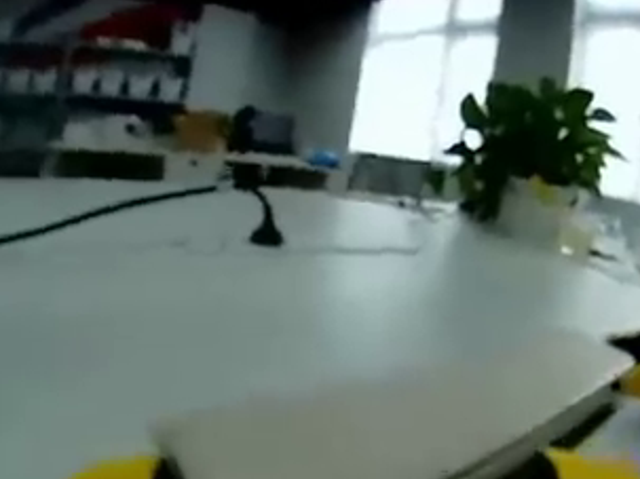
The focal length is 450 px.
The spot at (104, 127) and the closed beige cutlery case at (389, 444) are 3080mm apart.
Taking depth into account, the small stand at (267, 235) and the potted plant at (526, 148) are 665mm apart.
The camera's distance to the spot at (58, 199) is greater than its distance to the small stand at (267, 235) by 127mm.
In this image, the depth of the potted plant at (526, 148) is roughly 866mm.
The camera depth at the spot at (423, 475) is 108mm.
Given the closed beige cutlery case at (389, 444) and the spot at (526, 256), the farther one from the lens is the spot at (526, 256).
The estimated depth of the spot at (246, 203) from the camera is 764mm.
Of the spot at (277, 461) and the spot at (229, 89), the one in front from the camera's view is the spot at (277, 461).
